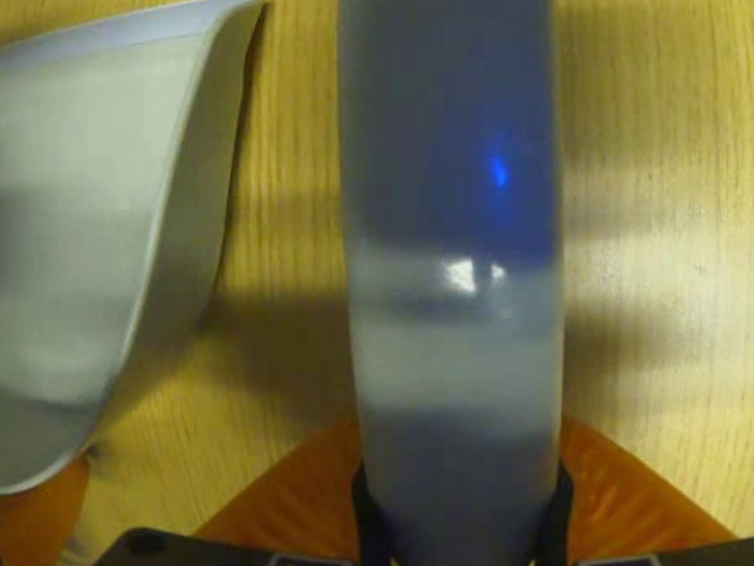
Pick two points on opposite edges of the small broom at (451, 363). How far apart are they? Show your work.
Actual size: about 3.5 cm
Edge pixels: (353, 367), (561, 360)
Apparent size = sqrt((561 - 353)^2 + (367 - 360)^2) = 208 px
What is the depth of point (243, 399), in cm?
15.1
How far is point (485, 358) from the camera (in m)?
0.082
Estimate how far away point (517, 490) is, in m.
0.088
